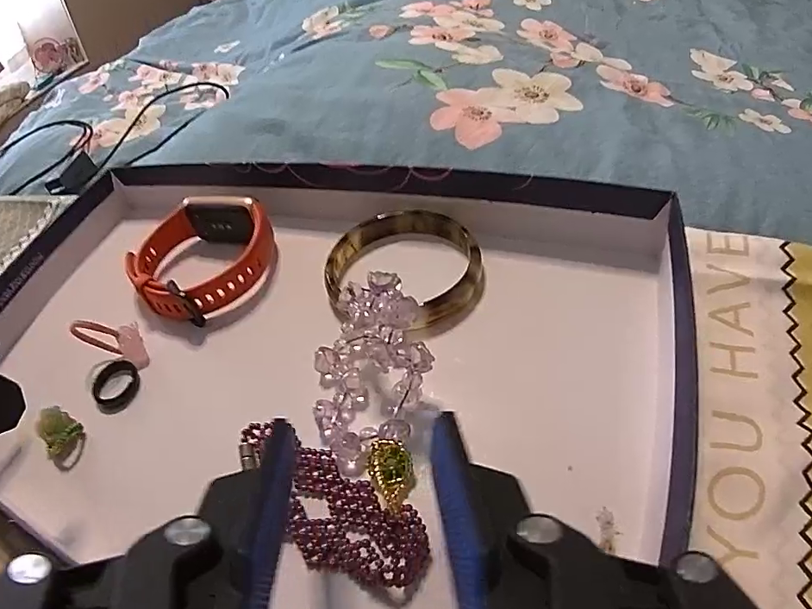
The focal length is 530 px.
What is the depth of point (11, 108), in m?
1.767
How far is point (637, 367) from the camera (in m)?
0.160
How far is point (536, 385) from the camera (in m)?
0.165
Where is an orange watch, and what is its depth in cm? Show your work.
Pixel: (206, 217)
Opposite edges: (150, 308), (259, 205)
Size in the image = √((259 − 150)² + (308 − 205)²) = 150 px
True size ≈ 6.6 cm
Depth = focal length × true size / size in the image = 530 × 6.6 / 150 = 23.3 cm
